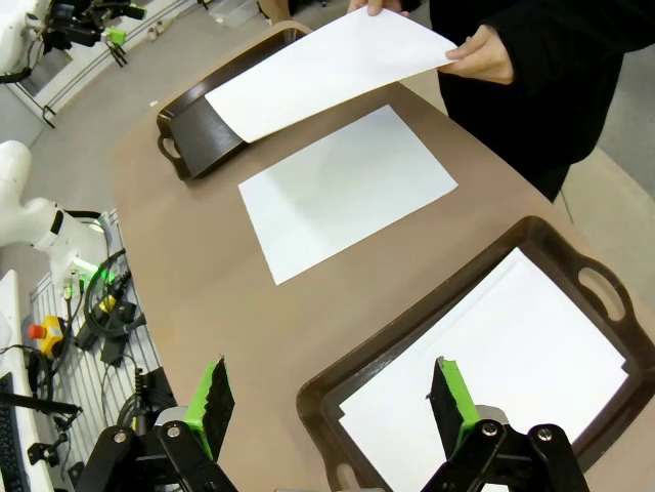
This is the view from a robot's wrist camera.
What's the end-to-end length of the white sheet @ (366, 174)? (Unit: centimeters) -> 29.2 cm
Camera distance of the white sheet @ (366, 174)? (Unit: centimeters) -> 55.2 cm
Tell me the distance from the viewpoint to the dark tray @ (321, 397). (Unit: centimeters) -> 42.5 cm
